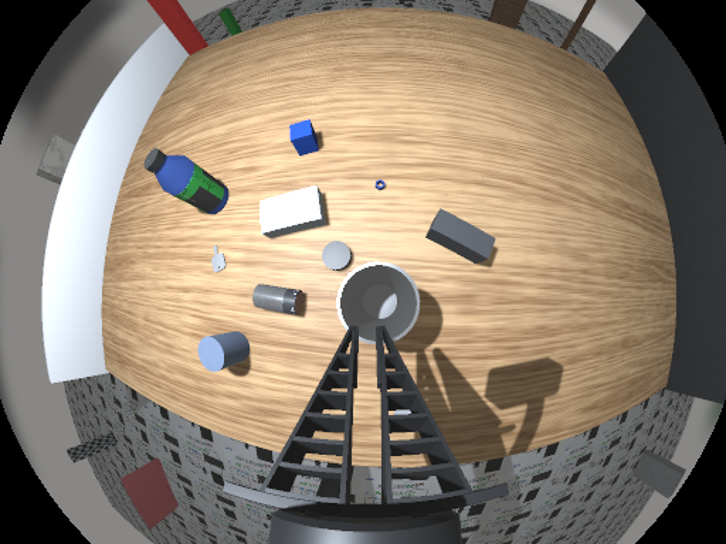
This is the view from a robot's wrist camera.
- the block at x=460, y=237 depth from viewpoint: 0.26 m
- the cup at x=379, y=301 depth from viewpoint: 0.30 m
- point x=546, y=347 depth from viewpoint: 0.28 m
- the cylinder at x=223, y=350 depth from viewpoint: 0.25 m
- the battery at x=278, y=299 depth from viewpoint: 0.28 m
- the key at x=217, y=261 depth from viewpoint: 0.33 m
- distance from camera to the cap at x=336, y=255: 0.30 m
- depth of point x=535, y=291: 0.29 m
